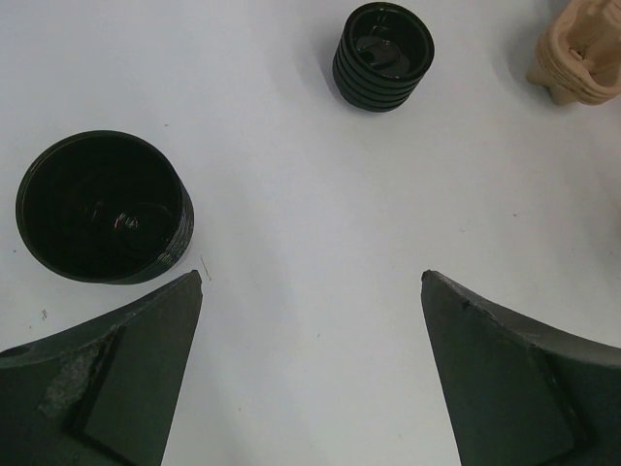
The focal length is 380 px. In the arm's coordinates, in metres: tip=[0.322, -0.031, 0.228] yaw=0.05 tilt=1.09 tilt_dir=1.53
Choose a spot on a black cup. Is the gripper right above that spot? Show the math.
Black cup: at (384, 52)
Going straight down, the gripper lands at: (276, 300)
Gap right in the picture: about 0.101 m
Gap up in the picture: about 0.239 m
Picture right, in the arm's axes = (cos(yaw), sin(yaw)) = (cos(0.05), sin(0.05)) = (0.999, 0.050)
Picture up, in the arm's axes = (-sin(yaw), cos(yaw)) = (-0.050, 0.999)
Move = gap right * picture right + gap up * picture up = 0.101 * (0.999, 0.050) + 0.239 * (-0.050, 0.999) = (0.089, 0.244) m
New position = tip + move = (0.322, -0.031) + (0.089, 0.244) = (0.411, 0.213) m
Distance to move = sqrt(0.089^2 + 0.244^2) = 0.260 m
Lined up (within 0.02 m)? 0.260 >= 0.02, so no
